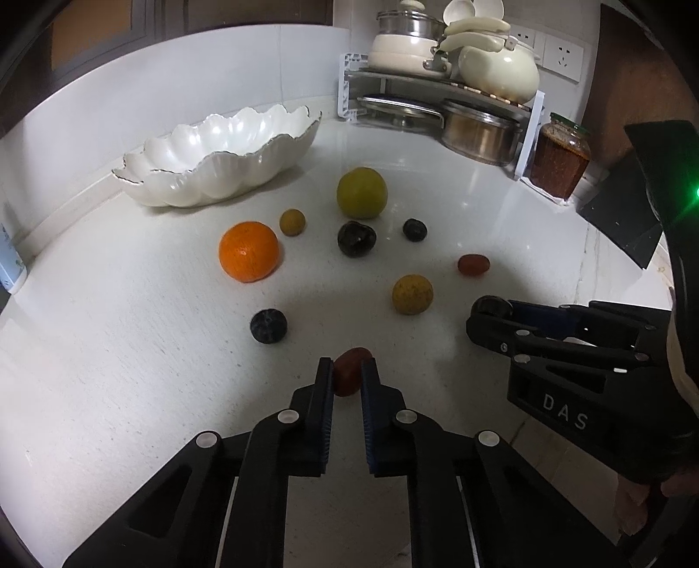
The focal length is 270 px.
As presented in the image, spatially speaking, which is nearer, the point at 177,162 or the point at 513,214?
the point at 513,214

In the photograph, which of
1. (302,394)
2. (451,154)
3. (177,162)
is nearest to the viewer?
(302,394)

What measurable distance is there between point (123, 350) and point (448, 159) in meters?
0.492

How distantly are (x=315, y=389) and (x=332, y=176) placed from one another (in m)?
0.282

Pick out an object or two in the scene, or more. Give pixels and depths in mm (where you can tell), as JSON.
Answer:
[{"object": "scalloped white bowl", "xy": [219, 168], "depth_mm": 202}, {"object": "red oblong fruit", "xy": [348, 369], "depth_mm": 122}, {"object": "counter", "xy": [109, 350]}]

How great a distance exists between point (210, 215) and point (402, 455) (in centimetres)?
27.7

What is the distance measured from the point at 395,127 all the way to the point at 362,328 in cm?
53.2

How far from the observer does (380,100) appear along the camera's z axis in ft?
1.347

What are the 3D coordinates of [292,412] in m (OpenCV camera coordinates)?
(-0.017, 0.037, 0.079)

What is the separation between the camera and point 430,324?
169mm

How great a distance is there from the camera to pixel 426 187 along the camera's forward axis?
30.0 cm

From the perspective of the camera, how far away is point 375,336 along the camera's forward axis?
0.162m

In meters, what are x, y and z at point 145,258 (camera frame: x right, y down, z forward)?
(-0.195, -0.037, 0.206)

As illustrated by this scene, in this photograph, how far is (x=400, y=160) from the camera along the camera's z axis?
357 millimetres

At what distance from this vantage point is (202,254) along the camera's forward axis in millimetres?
209

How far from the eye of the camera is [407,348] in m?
0.157

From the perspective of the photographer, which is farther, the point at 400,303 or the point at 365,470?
the point at 400,303

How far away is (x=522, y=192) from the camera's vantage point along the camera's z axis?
0.333 m
